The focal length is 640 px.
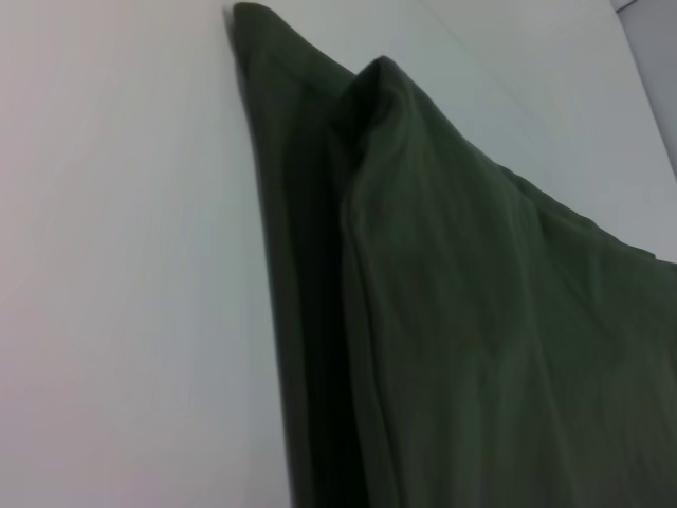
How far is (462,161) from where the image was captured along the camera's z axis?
27.5 centimetres

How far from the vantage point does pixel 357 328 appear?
0.218 meters

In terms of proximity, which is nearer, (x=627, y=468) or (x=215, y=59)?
(x=215, y=59)

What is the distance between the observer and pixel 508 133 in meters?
0.465

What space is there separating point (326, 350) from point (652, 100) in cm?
100.8

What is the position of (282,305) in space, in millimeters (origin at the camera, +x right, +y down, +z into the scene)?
(-16, 16, 213)

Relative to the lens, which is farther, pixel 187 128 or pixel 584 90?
pixel 584 90

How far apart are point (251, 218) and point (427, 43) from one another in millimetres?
243

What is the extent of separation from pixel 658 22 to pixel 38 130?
3.763ft

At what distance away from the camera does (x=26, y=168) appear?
0.163 metres

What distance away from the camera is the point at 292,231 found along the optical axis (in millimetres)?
230

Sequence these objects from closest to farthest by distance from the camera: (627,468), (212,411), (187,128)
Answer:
(212,411) → (187,128) → (627,468)

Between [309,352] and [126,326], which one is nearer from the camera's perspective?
[126,326]

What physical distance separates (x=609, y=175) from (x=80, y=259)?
0.607 m

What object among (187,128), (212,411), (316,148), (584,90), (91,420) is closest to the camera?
(91,420)

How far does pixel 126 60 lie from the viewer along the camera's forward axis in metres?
0.203

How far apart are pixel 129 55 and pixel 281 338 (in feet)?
0.334

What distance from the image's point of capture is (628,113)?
0.864 metres

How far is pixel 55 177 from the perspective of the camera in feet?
0.551

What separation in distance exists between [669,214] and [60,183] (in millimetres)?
827

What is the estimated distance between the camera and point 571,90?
0.667 metres

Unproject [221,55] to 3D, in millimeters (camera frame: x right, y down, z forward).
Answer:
(-41, -76, 242)

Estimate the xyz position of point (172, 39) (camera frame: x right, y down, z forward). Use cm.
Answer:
(-5.5, -7.6, 22.4)
